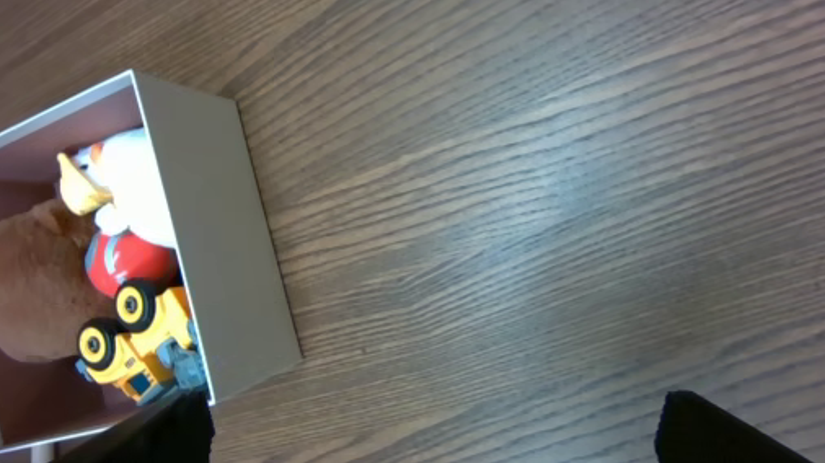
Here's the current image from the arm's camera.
Q1. what sideways move puts the gripper in line with the white duck plush located at (110,175) (centimeters)?
A1. 20.9 cm left.

Q2. What is the Euclidean distance from the gripper fingertips to the yellow toy truck (centimeters)?
A2. 30.8 cm.

Q3. Euclidean distance, fingertips → the brown plush located at (36,297) (centimeters)?
A3. 35.8 cm.

Q4. would 40 cm of forward travel leave the gripper short of the white duck plush located at (110,175)
A4. No.

